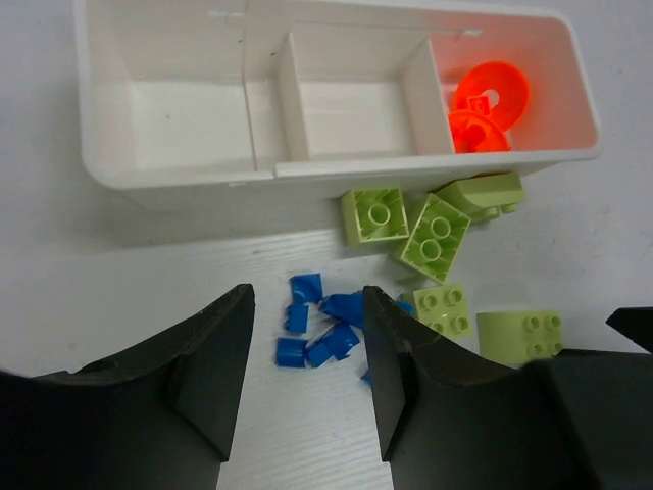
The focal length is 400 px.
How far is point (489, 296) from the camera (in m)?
0.268
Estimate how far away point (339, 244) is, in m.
0.246
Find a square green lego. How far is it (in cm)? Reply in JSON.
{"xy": [372, 211], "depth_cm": 23.8}
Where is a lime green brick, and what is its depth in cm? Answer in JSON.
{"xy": [513, 337], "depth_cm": 24.8}
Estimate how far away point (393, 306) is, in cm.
11.8
